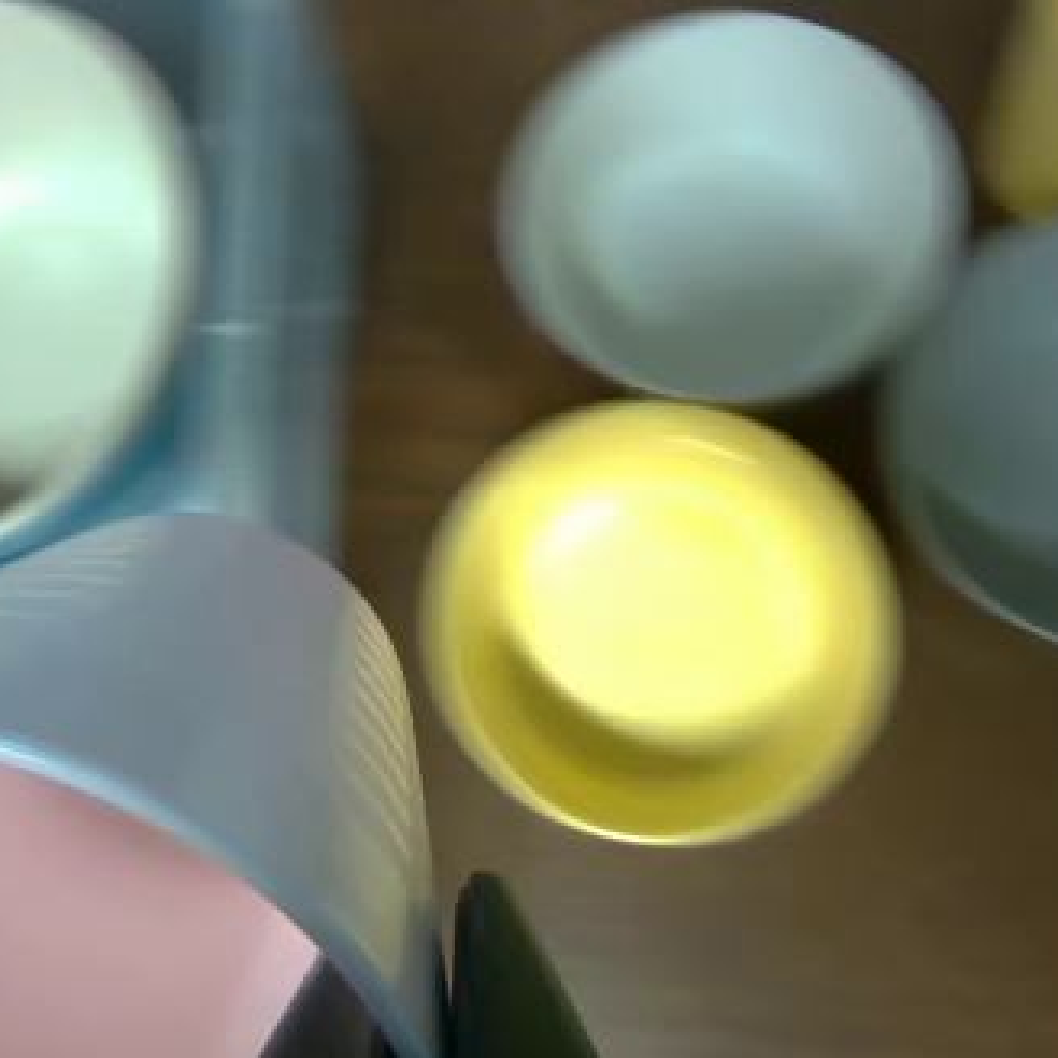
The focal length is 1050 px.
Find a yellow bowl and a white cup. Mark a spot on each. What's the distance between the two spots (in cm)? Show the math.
Yellow bowl: at (659, 617), depth ≈ 32.1 cm
White cup: at (730, 214), depth ≈ 33.9 cm
Difference in the image plane ≈ 13.3 cm
Depth difference = 33.9 − 32.1 = 1.8 cm
Distance = √(difference in the image plane² + depth difference²) = √(13.3² + 1.8²) = 13.4 cm
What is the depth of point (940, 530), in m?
0.309
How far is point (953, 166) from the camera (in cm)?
32.9
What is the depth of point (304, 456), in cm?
35.5
